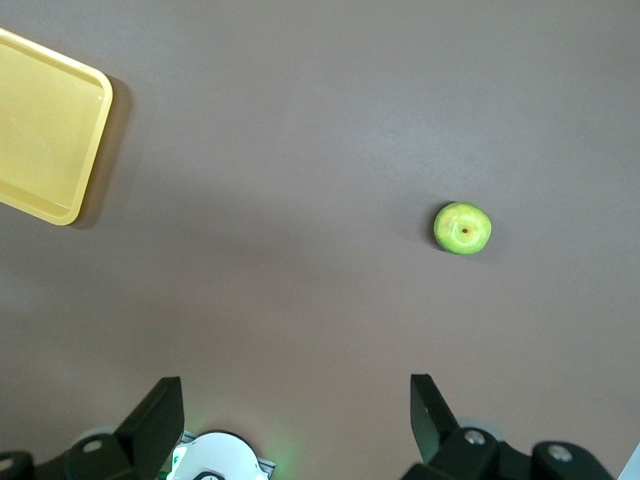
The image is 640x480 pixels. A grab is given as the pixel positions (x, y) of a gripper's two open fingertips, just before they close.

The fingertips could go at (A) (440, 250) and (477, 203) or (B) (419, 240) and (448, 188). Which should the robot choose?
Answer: A

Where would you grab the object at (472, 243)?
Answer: [[444, 253], [474, 201]]

